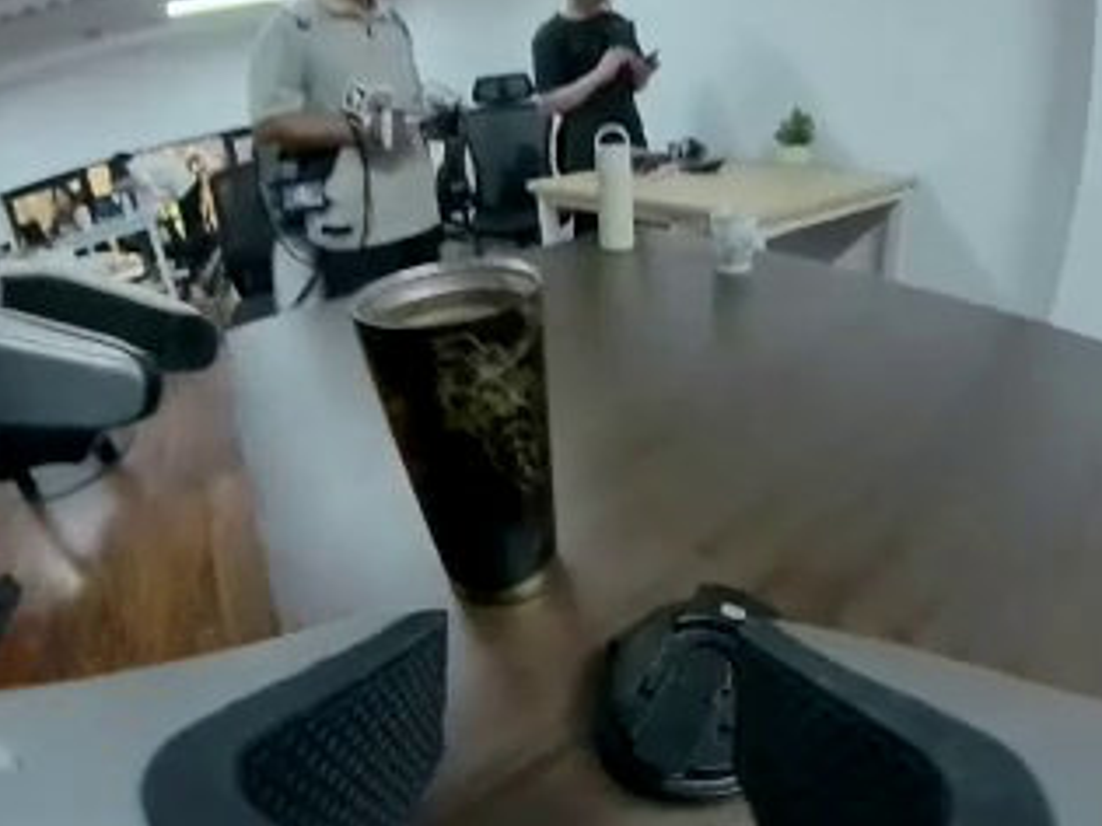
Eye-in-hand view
With the gripper opened to 9.4 cm, will the cup near x=460, y=428 fit between the fingers? Return JSON.
=> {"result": true}
Please determine how far apart the lid near x=676, y=708 and the cup near x=460, y=428 are. Give it in cm. Return JSON.
=> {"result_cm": 14.1}
Tell me how far into the scene the lid near x=676, y=708 sits, measured from the camera. Give it in cm. Return JSON.
=> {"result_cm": 17.3}
I'd like the distance from the camera to the cup near x=460, y=428. Give it in cm. Return JSON.
=> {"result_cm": 21.7}
